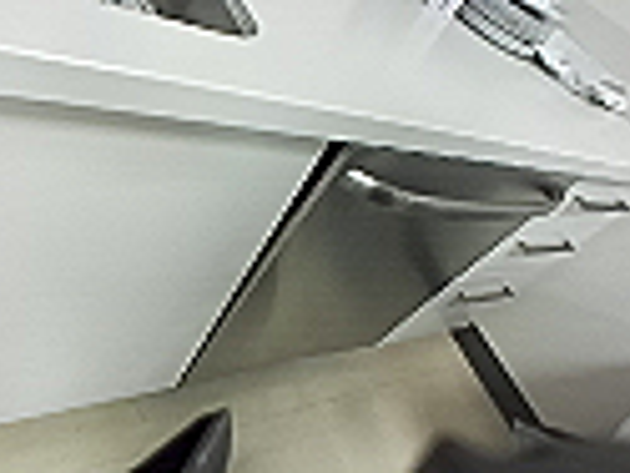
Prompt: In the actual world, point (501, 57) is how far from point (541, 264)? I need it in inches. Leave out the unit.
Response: 25.3

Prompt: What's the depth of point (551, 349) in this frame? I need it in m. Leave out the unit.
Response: 1.465

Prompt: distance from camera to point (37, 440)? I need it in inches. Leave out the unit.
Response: 35.9

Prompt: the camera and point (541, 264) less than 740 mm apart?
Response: No

